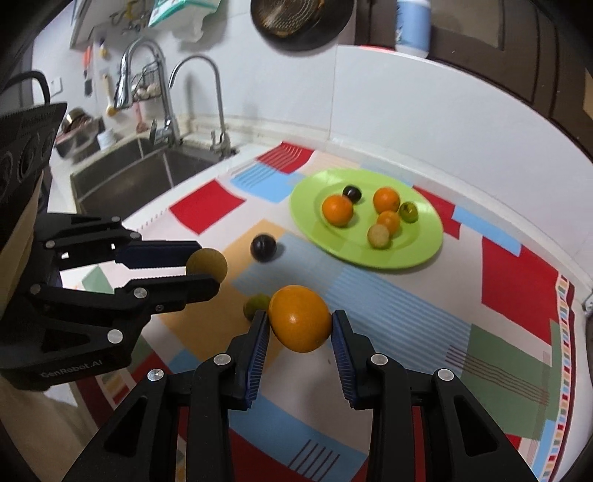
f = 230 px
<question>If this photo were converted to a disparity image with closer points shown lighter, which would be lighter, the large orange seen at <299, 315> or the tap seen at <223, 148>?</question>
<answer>the large orange</answer>
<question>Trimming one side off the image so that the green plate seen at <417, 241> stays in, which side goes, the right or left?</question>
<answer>left</answer>
